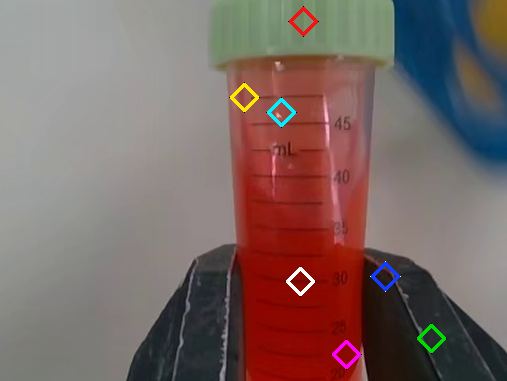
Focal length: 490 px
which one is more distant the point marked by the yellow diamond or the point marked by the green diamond The point marked by the yellow diamond.
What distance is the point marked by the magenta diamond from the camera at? 90 millimetres.
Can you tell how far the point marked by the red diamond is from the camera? 76 millimetres.
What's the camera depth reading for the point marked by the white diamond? 84 millimetres.
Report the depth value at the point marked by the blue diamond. 83 millimetres.
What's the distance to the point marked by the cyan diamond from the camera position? 81 millimetres.
